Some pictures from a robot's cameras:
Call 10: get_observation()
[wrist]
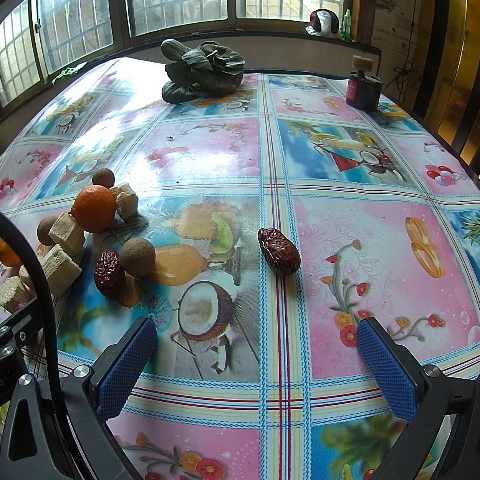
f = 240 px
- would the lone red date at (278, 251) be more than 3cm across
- no
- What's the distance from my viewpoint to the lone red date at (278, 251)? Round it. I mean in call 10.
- 12cm
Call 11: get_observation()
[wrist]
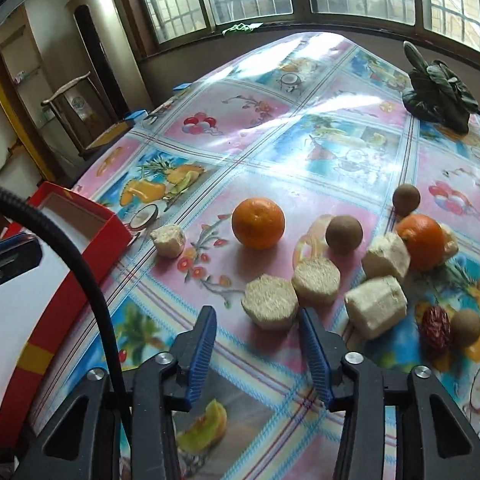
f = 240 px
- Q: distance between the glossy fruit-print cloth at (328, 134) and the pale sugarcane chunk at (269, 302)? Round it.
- 20cm
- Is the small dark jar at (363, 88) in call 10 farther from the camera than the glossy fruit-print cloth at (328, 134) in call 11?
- yes
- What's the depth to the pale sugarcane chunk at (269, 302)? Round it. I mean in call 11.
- 12cm
